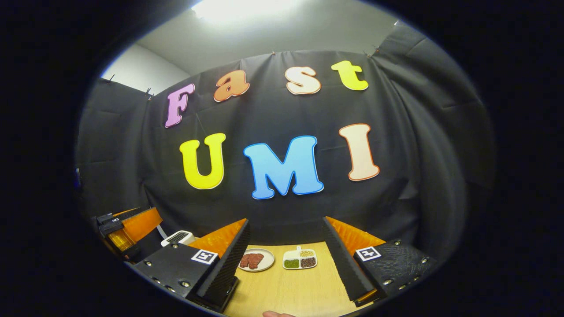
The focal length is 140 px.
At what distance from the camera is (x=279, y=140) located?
2.200ft

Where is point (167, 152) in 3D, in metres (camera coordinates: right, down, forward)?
(-0.812, -0.079, 0.748)

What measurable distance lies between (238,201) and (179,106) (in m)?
0.878

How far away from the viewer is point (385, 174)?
23.38 inches

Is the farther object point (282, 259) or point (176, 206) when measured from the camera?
point (176, 206)

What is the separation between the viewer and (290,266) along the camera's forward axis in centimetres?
48.7

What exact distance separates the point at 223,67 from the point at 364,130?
1032mm

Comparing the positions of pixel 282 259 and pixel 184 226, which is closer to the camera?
pixel 282 259

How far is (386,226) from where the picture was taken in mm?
597

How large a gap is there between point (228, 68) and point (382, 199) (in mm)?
1327

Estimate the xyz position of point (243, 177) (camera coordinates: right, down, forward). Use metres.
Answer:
(-0.200, 0.088, 0.693)

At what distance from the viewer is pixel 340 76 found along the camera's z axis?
623 millimetres

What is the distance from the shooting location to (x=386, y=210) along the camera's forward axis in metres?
0.599

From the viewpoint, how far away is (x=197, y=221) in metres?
0.740

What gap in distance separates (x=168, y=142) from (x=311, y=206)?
1.029 metres

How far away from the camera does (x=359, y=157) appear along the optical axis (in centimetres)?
61.2
